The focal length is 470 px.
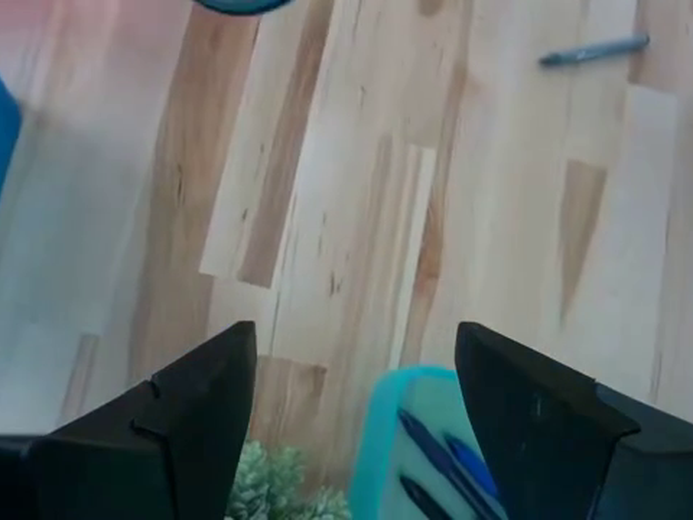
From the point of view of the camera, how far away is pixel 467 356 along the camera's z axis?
10.1 cm

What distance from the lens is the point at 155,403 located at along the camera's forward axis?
0.214 feet

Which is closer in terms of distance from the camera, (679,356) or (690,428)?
(690,428)

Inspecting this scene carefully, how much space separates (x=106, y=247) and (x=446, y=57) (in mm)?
256

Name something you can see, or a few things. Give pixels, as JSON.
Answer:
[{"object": "plant", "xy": [276, 488]}]

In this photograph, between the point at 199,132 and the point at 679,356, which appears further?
the point at 679,356

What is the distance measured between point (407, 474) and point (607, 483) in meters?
0.24

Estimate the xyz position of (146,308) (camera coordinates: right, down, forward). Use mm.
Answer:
(-117, 28, 267)

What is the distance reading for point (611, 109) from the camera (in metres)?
0.35

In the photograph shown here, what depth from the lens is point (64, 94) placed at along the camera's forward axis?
27.3 centimetres

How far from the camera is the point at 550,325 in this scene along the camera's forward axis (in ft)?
1.04

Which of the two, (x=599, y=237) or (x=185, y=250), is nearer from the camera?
(x=185, y=250)

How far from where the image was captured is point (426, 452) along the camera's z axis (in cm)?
28.8

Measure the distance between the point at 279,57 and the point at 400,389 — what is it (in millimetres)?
226

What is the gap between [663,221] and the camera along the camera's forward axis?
345 millimetres

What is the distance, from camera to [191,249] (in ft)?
0.91

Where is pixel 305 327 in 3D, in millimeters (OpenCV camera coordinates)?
(-25, 41, 285)

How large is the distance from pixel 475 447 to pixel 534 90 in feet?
0.81
